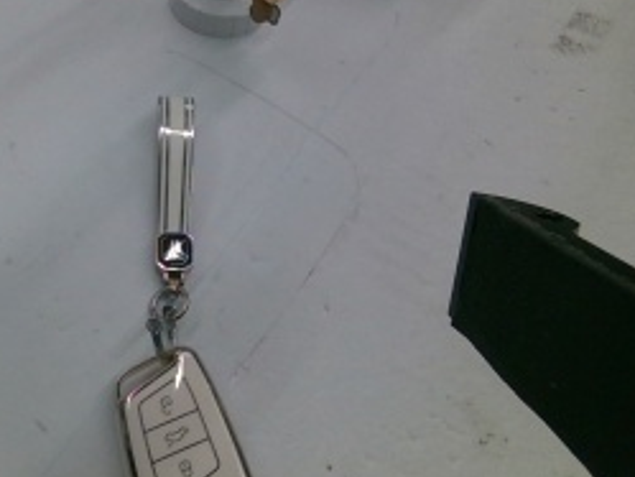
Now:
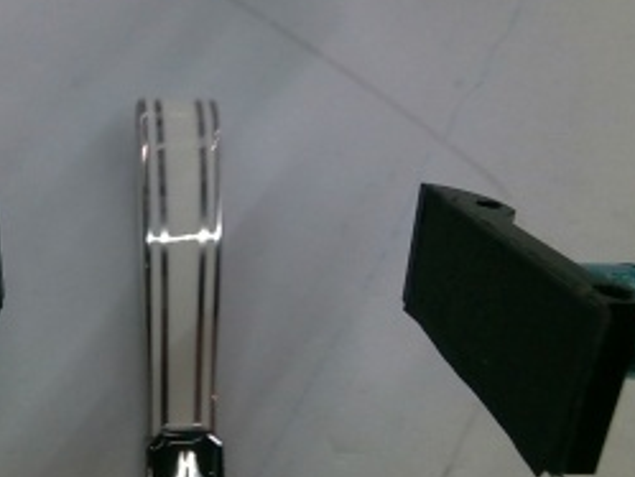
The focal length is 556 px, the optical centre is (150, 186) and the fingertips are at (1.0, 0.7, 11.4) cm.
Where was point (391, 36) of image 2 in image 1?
[289, 86]
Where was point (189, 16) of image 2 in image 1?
[186, 75]
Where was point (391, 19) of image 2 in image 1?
[289, 79]
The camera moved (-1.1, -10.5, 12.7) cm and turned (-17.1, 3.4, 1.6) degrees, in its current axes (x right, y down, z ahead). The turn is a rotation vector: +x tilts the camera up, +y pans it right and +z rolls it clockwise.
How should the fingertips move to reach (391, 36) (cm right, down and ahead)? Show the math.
Same point in image 1: (289, 86)
Lens distortion: small
Corrected for the turn = (289, 86) rotated by (17.1, -3.4, -1.6) degrees = (262, -102)
Disparity in y = -102 - 36 = -138 px
Pixels from centre = -102 - 186 = -288 px
Depth = (focal length · move down - pixels from centre · move ahead) / disparity = (556 · (-10.5) - (-288) · 12.7) / (-138) = (-5838 - (-3657.6)) / (-138) = -2180.4 / (-138) = 15.8 cm
Right of the camera = (x - centre x) · depth / focal length = (391 - 150) · 15.8 / 556 = 6.8 cm
Down from the camera = (y - centre y) · depth / focal length = (36 - 186) · 15.8 / 556 = -4.3 cm
Offset = (right, down, depth) - fingertips = (6.8, -4.3, 15.8) - (1.0, 0.7, 11.4) = (5.8, -5.0, 4.4) cm
Between the fingers? no
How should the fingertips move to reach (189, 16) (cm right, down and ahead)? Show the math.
Same point in image 1: (186, 75)
Lens distortion: small
Corrected for the turn = (186, 75) rotated by (17.1, -3.4, -1.6) degrees = (149, -115)
Disparity in y = -115 - 16 = -131 px
Pixels from centre = -115 - 186 = -301 px
Depth = (focal length · move down - pixels from centre · move ahead) / disparity = (556 · (-10.5) - (-301) · 12.7) / (-131) = (-5838 - (-3822.7)) / (-131) = -2015.3 / (-131) = 15.4 cm
Right of the camera = (x - centre x) · depth / focal length = (189 - 150) · 15.4 / 556 = 1.1 cm
Down from the camera = (y - centre y) · depth / focal length = (16 - 186) · 15.4 / 556 = -4.7 cm
Offset = (right, down, depth) - fingertips = (1.1, -4.7, 15.4) - (1.0, 0.7, 11.4) = (0.1, -5.4, 4.0) cm
Between the fingers? no
